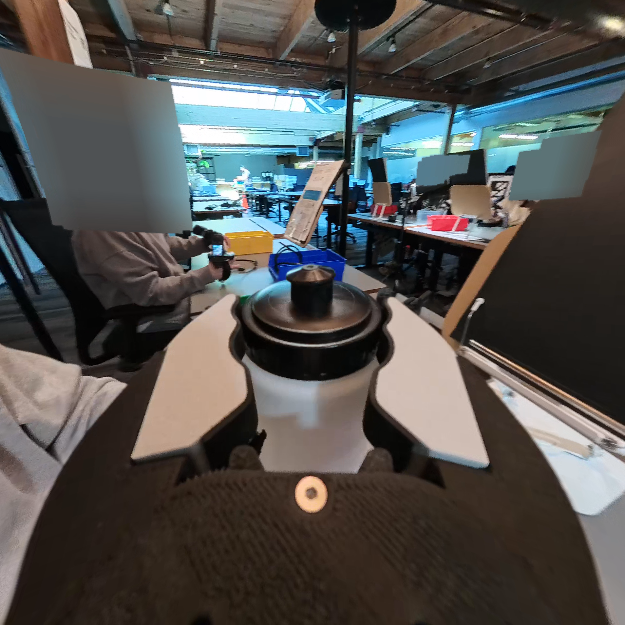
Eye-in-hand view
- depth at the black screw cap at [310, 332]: 10.4 centimeters
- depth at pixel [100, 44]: 431.8 centimeters
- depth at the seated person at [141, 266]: 93.1 centimeters
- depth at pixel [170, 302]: 100.5 centimeters
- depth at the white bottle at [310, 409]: 45.1 centimeters
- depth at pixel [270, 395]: 45.4 centimeters
